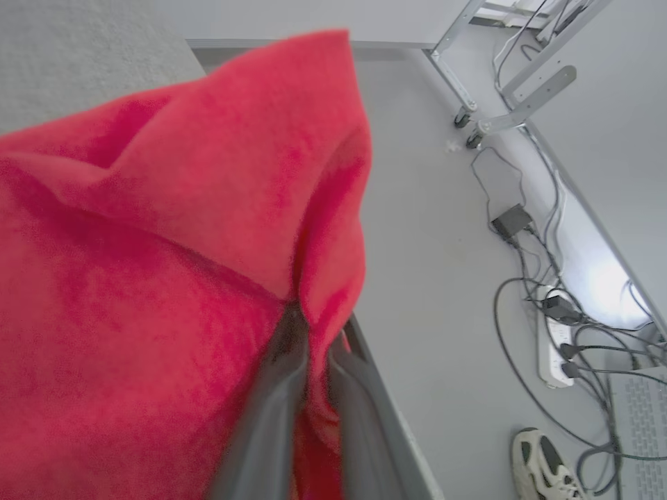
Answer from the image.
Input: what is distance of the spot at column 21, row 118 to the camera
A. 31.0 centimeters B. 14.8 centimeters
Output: B
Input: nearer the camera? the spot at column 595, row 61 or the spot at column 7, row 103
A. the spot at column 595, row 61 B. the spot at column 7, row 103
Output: B
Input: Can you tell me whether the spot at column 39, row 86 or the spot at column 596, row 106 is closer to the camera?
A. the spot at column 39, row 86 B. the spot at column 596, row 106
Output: A
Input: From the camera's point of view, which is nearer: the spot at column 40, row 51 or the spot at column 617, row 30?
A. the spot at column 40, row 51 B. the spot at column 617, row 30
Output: A
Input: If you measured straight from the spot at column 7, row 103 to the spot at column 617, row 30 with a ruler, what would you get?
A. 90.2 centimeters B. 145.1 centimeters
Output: A
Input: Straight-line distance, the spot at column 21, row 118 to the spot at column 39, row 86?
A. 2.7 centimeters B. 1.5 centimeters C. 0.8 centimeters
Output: A
